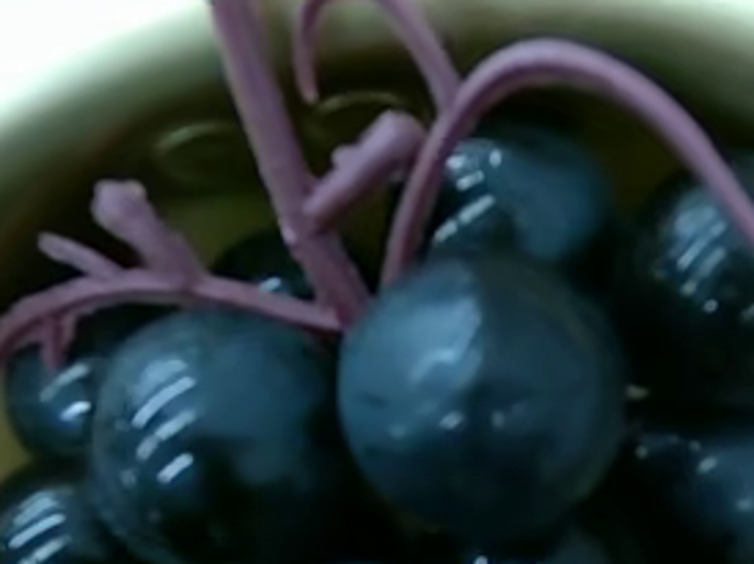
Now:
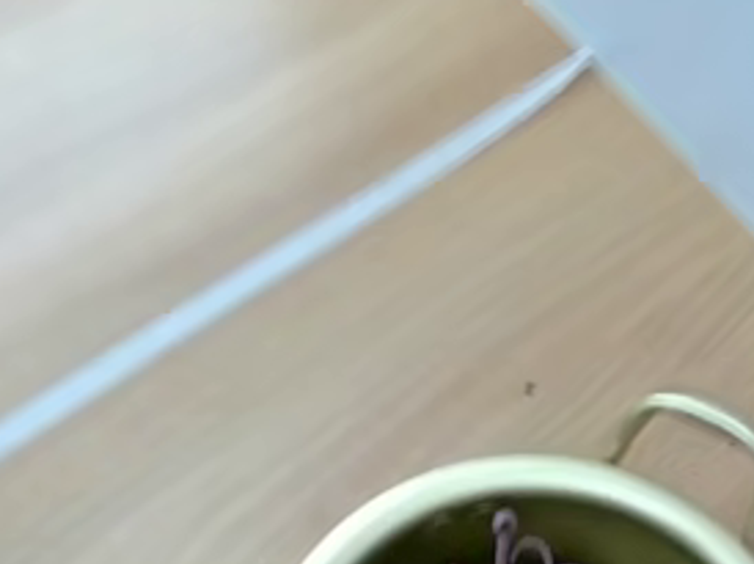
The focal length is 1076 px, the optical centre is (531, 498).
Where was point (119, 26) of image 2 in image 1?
out of view
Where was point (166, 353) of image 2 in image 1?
out of view
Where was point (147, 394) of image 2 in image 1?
out of view
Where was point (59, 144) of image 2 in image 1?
out of view
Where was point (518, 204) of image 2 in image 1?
out of view
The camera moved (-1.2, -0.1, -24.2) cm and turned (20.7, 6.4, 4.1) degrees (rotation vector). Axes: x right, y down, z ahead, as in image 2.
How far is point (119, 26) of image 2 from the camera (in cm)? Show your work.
Same point in image 1: out of view, so can't triangulate
Depth ≈ 46.6 cm
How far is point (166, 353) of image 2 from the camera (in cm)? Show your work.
Same point in image 1: out of view, so can't triangulate
Depth ≈ 41.5 cm
